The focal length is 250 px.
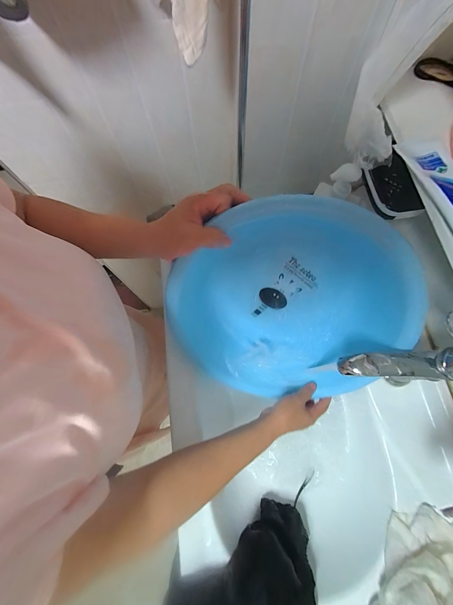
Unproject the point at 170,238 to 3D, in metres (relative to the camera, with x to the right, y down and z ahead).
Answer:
(-0.064, -0.073, 0.295)

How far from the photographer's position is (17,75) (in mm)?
382

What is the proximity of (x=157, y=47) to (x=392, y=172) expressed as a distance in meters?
0.39

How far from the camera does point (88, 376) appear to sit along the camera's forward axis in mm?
224

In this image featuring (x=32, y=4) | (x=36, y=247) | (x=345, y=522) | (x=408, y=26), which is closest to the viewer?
(x=36, y=247)

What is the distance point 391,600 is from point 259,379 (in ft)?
1.11

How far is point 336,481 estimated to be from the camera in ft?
1.58

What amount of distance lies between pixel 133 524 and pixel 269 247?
0.39m

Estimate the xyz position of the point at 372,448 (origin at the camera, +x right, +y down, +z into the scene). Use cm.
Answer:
(29.5, 29.6, 49.1)

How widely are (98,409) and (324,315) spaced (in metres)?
0.38

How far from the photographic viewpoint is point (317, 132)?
431mm

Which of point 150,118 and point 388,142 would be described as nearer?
point 388,142

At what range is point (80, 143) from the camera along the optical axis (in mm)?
488

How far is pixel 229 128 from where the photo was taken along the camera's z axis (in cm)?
46.8

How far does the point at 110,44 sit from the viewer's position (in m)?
0.37

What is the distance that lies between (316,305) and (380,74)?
1.015 feet

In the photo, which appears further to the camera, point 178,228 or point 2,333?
point 178,228

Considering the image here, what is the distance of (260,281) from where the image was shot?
45.8 centimetres

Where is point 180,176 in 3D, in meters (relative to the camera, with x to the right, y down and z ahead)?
(-0.095, -0.261, 0.542)

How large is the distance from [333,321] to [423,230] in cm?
19.8

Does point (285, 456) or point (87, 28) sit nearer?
point (87, 28)

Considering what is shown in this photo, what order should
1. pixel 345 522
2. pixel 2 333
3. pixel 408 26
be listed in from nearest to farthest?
pixel 2 333
pixel 408 26
pixel 345 522

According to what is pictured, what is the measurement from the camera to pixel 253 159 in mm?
496
